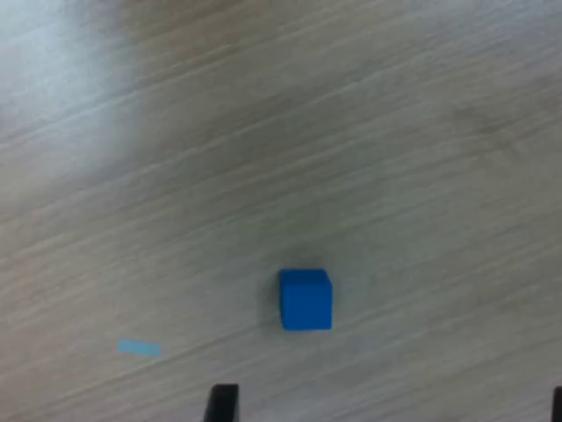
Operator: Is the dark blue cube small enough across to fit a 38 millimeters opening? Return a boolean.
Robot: True
